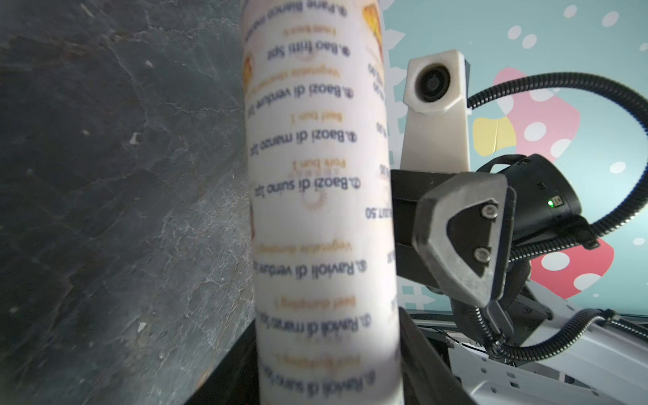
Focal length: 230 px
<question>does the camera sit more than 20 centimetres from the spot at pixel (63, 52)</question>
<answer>no</answer>
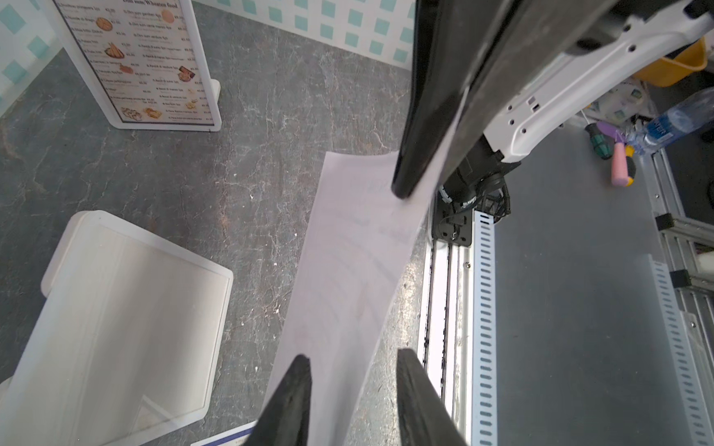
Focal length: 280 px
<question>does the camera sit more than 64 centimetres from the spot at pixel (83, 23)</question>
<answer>no</answer>
